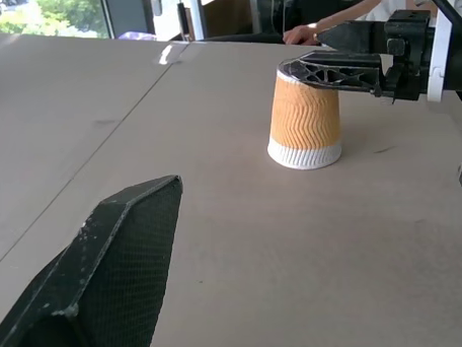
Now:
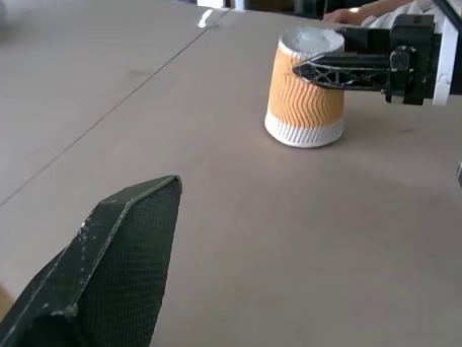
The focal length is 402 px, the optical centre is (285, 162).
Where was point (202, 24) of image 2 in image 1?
[163, 62]
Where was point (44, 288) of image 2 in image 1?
on the gripper
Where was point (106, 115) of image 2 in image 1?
[77, 172]
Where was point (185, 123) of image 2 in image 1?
[161, 171]
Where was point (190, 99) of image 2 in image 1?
[163, 145]
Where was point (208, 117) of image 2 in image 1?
[183, 162]
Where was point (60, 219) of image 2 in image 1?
hidden
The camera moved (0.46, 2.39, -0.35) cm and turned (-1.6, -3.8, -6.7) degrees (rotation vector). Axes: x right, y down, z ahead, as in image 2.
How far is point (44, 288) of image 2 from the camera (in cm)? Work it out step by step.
Same point in image 1: it moves with the camera, so can't triangulate
Depth ≈ 6.0 cm
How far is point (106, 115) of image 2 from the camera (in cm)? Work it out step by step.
Same point in image 1: (77, 172)
Lens distortion: small
Without the rotation = (77, 172) rotated by (1.6, 3.8, 6.7) degrees = (110, 139)
Shift in y = 139 - 115 = 24 px
Pixels from centre = 139 - 162 = -23 px
Depth = (focal length * move down - pixels from centre * move ahead) / shift = (402 * 2.39 - (-23) * (-0.35)) / 24 = (960.78 - 8.05) / 24 = 952.73 / 24 = 39.7 cm
